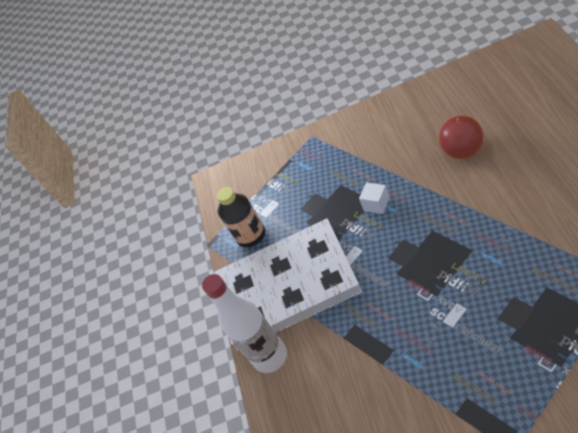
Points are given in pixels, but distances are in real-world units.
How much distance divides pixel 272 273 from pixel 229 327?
8.16 inches

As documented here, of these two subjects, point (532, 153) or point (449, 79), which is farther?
point (449, 79)

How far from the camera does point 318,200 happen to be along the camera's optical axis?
123.7cm

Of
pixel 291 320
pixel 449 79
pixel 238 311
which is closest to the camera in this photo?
pixel 238 311

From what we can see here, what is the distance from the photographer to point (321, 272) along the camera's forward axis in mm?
1102

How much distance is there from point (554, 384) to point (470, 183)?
39.1cm

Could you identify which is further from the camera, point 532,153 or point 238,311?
point 532,153

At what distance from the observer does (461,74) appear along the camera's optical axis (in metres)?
1.320

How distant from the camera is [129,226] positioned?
250.6 centimetres

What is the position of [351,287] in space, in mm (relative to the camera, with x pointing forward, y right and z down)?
(1065, 103, 116)

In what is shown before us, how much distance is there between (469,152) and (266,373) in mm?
517

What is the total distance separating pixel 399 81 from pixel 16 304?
1661mm

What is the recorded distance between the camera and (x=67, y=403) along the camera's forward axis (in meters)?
2.104

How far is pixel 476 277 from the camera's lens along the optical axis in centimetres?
103.0

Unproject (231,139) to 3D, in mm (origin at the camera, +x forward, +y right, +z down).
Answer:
(2622, -228, -308)

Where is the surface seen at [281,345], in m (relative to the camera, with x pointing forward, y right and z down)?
(1.042, -0.012, 0.206)

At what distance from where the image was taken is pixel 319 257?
1123 millimetres

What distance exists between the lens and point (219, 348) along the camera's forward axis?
80.32 inches

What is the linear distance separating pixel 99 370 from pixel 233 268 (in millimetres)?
1171

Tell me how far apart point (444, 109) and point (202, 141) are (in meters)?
1.547

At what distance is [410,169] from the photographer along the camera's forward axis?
3.975 feet

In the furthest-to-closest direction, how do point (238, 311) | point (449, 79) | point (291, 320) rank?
point (449, 79), point (291, 320), point (238, 311)
